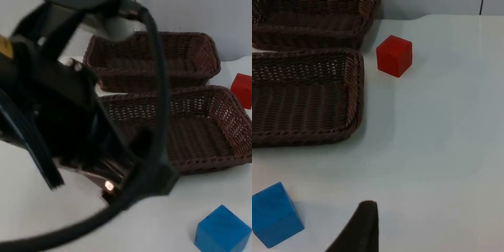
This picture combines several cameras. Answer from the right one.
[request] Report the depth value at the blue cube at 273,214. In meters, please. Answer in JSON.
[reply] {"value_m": 0.377}
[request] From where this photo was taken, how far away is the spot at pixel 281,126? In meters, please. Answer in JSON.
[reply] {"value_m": 0.518}
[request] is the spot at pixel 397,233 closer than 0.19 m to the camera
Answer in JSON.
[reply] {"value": false}
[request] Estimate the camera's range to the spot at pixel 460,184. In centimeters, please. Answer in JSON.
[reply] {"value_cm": 43.3}
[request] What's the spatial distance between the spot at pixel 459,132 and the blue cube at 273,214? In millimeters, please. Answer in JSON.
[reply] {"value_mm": 291}
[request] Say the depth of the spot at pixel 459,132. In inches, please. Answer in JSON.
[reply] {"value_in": 19.5}
